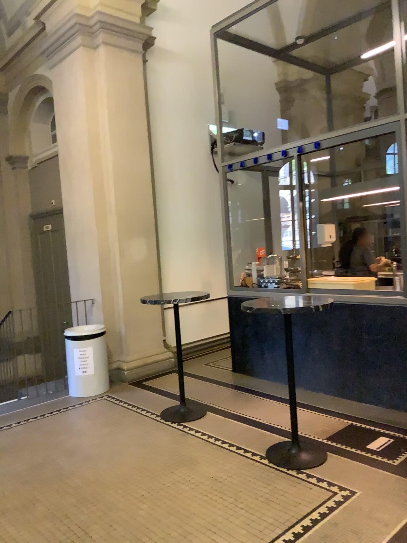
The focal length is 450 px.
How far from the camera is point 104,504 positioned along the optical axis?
109 inches

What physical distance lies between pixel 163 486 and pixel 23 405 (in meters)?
2.28

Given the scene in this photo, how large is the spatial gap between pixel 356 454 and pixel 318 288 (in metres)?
1.73

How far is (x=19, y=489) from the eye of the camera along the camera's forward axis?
3.01 metres

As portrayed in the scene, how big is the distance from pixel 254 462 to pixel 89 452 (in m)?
1.29

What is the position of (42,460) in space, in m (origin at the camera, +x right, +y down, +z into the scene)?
(-1.21, 1.47, 3.41)

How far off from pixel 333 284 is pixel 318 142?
1.39m

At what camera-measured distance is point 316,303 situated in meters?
4.51

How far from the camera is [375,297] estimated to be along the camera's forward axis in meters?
4.07

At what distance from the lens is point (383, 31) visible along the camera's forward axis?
168 inches

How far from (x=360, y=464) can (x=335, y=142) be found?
2.74m

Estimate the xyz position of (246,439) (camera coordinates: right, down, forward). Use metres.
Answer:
(0.34, 1.36, 3.54)

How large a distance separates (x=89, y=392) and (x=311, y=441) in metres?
2.43

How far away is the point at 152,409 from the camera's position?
431 cm

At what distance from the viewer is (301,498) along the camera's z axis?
8.82 feet

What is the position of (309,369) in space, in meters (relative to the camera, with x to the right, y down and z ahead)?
(1.09, 1.06, 4.63)

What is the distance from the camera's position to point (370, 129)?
3.97 m

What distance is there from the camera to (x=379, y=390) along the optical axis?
405 cm
